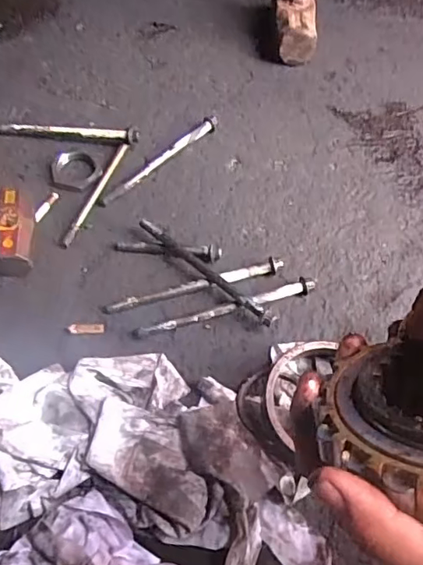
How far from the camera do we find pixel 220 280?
1.862ft

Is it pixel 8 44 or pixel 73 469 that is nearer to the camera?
pixel 73 469

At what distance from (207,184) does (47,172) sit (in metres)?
0.20

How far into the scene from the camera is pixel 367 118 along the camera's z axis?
73.4 centimetres

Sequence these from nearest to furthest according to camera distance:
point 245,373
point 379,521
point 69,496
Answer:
1. point 379,521
2. point 69,496
3. point 245,373

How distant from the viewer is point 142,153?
68.3 cm

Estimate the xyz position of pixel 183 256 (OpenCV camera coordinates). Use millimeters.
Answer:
(-31, -30, 587)

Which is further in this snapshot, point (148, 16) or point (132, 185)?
point (148, 16)

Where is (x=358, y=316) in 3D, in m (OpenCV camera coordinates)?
(0.161, 0.038, 0.564)

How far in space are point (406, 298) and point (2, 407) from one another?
1.425 ft

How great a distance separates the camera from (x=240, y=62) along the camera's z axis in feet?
2.57

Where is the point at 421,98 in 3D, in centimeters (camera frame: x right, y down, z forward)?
(30.4, -26.5, 75.6)

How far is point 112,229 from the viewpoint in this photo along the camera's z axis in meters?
0.62

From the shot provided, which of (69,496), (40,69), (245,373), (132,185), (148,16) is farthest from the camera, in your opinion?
(148,16)

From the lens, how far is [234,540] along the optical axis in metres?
0.44

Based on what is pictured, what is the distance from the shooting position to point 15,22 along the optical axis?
2.628ft

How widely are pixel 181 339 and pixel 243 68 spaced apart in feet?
1.46

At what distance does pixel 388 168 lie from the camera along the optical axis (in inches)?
27.03

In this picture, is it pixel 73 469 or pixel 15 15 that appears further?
pixel 15 15

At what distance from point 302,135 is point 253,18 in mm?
263

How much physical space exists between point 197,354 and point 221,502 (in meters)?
0.15

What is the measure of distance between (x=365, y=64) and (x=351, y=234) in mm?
322

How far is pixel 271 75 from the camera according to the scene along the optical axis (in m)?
0.78
